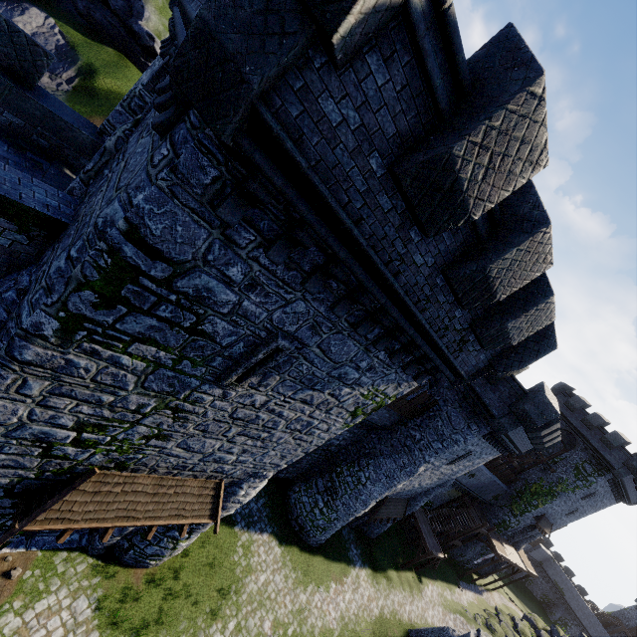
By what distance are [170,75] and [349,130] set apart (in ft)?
6.55

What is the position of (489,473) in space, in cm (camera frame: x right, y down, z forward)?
(1735, 1573, 3238)

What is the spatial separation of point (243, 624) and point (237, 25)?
20.5 metres

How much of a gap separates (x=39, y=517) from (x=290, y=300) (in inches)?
314

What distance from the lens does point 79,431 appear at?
22.6ft

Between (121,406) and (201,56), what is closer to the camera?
(201,56)

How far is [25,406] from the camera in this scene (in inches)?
233

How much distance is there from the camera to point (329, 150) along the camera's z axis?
3.85 meters

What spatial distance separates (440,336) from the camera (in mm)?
7875

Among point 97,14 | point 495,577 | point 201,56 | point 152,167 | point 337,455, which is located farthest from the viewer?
point 495,577

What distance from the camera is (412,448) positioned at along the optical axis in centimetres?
1977

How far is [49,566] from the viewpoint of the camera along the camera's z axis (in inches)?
418

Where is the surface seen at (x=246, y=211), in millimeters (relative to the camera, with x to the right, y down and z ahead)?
(-1006, -1492, 4441)

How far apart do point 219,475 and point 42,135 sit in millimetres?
10795

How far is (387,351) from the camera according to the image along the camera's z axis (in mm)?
8555

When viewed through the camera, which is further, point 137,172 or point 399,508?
point 399,508

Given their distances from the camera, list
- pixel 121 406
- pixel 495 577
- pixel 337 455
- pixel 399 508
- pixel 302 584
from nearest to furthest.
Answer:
pixel 121 406 → pixel 302 584 → pixel 337 455 → pixel 399 508 → pixel 495 577

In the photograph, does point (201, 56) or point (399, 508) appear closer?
point (201, 56)

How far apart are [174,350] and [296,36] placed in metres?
5.17

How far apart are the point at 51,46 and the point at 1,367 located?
44284mm

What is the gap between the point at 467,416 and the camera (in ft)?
61.3

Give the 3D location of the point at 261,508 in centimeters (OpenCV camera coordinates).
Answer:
(-352, 1165, 1956)

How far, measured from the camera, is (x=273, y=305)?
6035 mm
